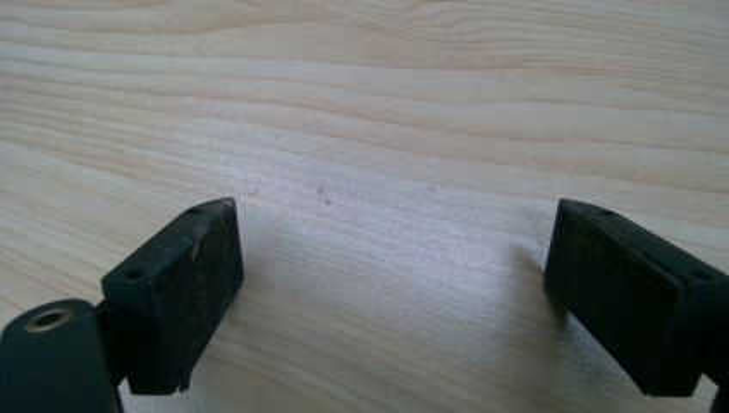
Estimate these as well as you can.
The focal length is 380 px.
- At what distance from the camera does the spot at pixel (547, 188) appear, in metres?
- 0.117 m.
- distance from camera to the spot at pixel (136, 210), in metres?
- 0.111 m.
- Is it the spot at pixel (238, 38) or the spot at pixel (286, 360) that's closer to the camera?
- The spot at pixel (286, 360).
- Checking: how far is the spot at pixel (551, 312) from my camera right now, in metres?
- 0.100 m.
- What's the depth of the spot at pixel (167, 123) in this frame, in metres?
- 0.125 m.
